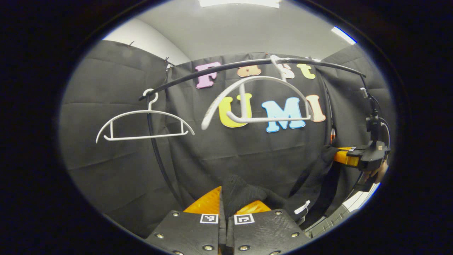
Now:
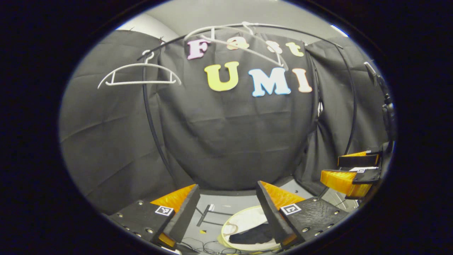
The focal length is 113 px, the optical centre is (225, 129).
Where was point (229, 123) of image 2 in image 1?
[243, 161]
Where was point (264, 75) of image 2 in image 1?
[278, 108]
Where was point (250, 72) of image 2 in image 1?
[263, 104]
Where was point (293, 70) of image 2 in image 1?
[306, 97]
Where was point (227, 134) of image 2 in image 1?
[240, 172]
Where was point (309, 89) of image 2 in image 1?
[323, 117]
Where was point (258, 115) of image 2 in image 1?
[273, 152]
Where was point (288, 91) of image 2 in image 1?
[303, 124]
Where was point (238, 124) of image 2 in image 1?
[252, 161]
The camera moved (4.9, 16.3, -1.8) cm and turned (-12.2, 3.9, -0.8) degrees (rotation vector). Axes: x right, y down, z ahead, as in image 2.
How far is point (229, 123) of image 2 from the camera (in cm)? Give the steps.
Match in image 1: (243, 161)
Lens distortion: too large to triangulate
Depth by eye: about 98.5 cm
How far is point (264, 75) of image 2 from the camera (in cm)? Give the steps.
Match in image 1: (278, 108)
Lens distortion: too large to triangulate
Depth by eye: about 89.2 cm
